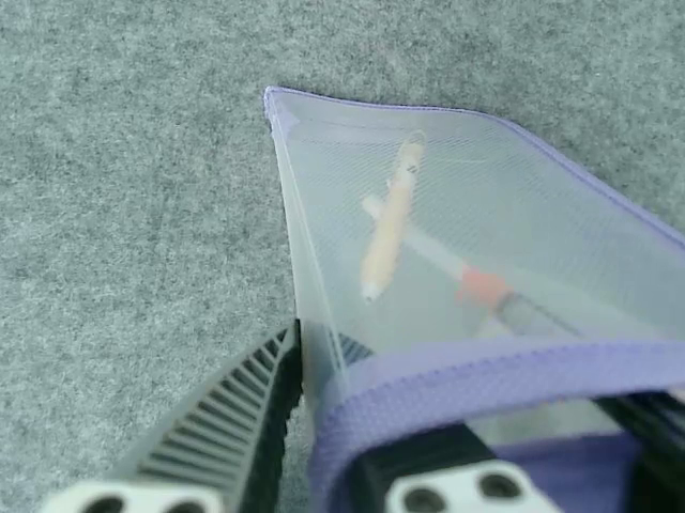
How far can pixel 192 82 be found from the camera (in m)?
0.260

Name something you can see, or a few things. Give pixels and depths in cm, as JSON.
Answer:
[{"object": "purple pouch", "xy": [558, 214], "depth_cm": 20.4}]

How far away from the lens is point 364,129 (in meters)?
0.196

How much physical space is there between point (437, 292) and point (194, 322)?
13.6 cm

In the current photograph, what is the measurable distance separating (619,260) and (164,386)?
22.9 cm

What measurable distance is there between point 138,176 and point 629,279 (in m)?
0.241

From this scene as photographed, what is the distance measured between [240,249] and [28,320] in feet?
0.376

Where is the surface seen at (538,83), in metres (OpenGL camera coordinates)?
(0.114, 0.100, -0.280)

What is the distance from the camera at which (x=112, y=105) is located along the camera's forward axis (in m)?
0.256

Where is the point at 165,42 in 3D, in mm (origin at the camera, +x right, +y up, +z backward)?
(-93, 115, -258)

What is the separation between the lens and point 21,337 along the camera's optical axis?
252mm

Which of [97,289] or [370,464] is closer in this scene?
[370,464]

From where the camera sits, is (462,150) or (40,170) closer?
(462,150)

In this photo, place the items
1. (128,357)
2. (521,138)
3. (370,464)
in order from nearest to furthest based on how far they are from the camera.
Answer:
(370,464) → (521,138) → (128,357)

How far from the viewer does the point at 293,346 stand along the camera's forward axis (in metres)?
0.096

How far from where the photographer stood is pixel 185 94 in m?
0.259

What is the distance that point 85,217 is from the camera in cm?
25.5

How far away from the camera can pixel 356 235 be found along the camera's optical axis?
193 mm
